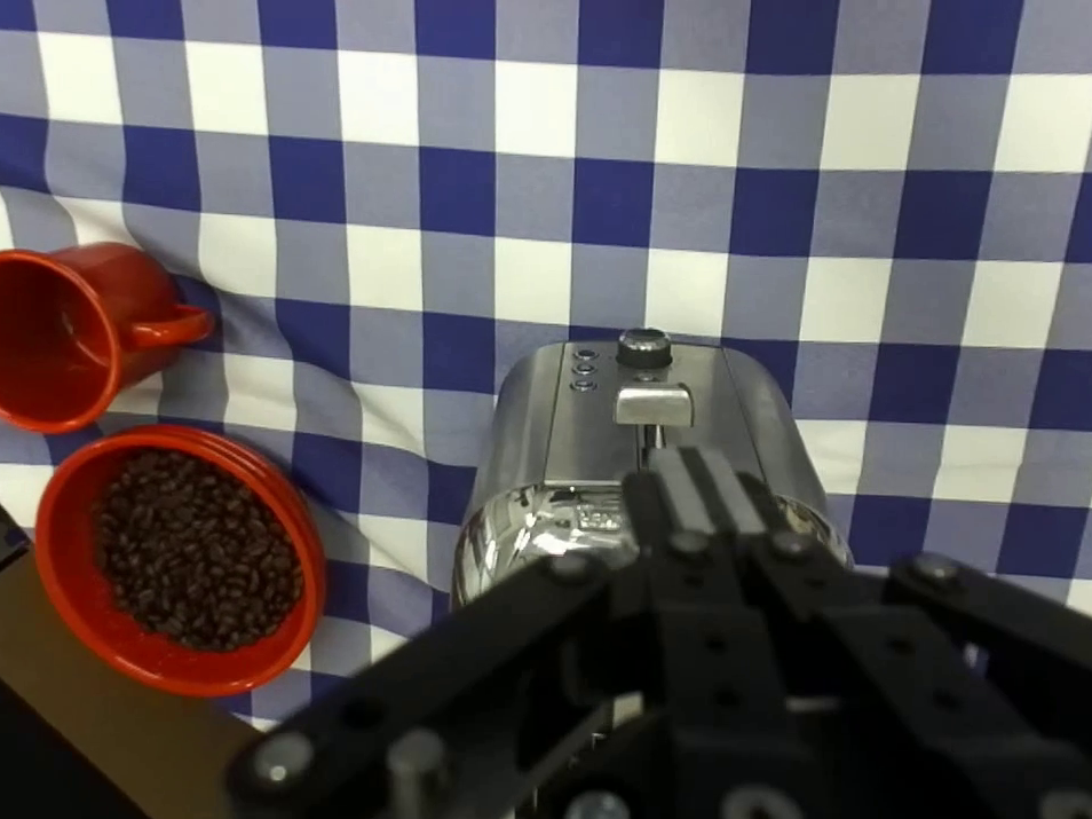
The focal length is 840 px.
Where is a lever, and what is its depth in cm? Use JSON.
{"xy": [653, 403], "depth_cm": 30.9}
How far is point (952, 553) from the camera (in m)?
0.467
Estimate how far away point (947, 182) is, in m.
0.406
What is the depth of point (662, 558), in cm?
12.6
